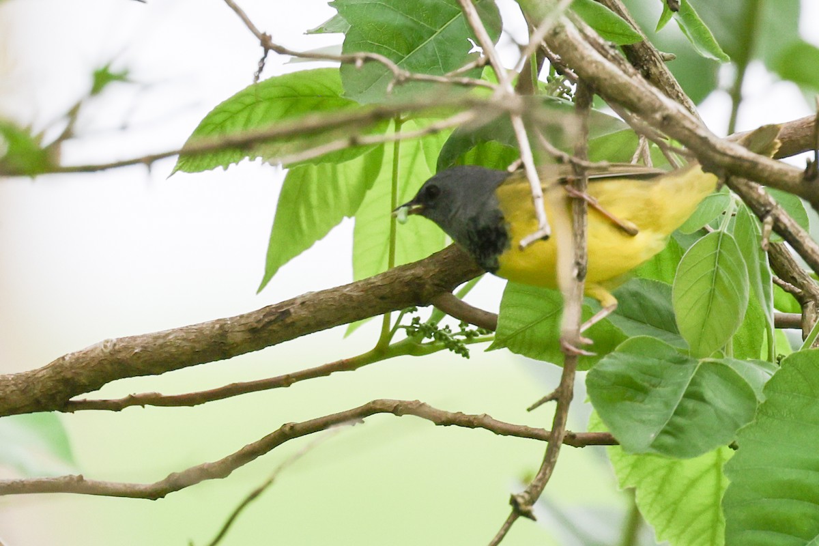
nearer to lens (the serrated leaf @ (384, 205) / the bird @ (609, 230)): The bird.
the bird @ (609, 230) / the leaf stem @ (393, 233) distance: 7 centimetres.
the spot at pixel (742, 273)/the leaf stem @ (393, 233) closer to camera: The spot at pixel (742, 273).
